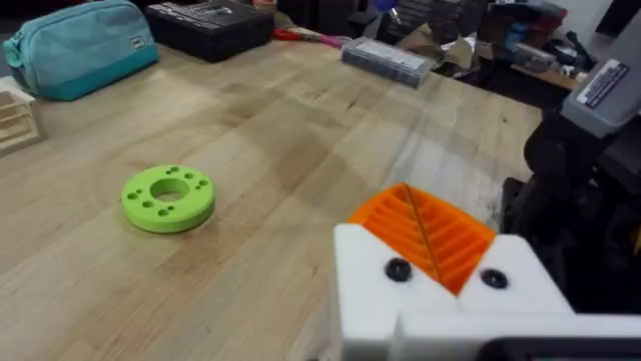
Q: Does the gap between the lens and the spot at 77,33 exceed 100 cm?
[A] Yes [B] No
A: B
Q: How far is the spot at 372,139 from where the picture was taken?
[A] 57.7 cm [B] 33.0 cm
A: A
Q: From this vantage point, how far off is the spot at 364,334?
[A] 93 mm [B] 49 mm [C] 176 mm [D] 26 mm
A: A
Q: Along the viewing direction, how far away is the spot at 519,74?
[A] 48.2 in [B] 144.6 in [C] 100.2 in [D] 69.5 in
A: D
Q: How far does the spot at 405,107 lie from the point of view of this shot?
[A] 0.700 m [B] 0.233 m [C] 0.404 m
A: A
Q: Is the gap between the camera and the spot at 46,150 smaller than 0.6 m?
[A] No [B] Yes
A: B
